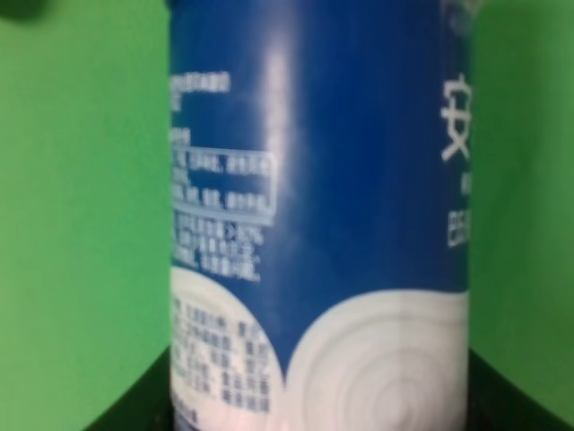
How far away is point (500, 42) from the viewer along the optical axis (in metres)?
0.195

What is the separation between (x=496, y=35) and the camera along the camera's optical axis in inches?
7.67

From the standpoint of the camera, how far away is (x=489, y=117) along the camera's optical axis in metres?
0.200

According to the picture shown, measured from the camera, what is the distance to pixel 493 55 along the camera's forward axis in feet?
0.643

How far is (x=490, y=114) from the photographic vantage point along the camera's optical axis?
0.655ft

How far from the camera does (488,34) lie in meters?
0.195

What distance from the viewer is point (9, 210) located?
7.63 inches

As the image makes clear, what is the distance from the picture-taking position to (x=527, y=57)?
0.645 ft

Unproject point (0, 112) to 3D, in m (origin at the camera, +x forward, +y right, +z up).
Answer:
(0.187, -0.098, 0.035)

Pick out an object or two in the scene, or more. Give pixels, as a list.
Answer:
- bottle [313,215]
